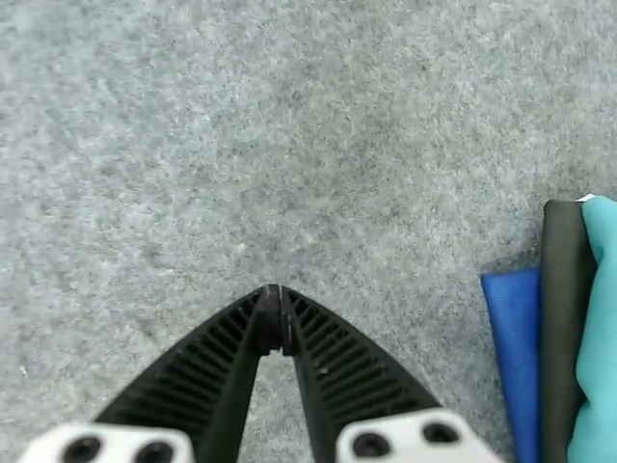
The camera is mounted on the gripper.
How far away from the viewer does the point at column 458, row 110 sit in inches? Its depth is about 8.8 in.
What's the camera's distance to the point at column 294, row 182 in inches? The point at column 294, row 182 sits about 8.3 in away.
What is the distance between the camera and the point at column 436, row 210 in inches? Estimated at 8.7 in.
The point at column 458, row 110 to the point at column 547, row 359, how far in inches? ~4.9 in
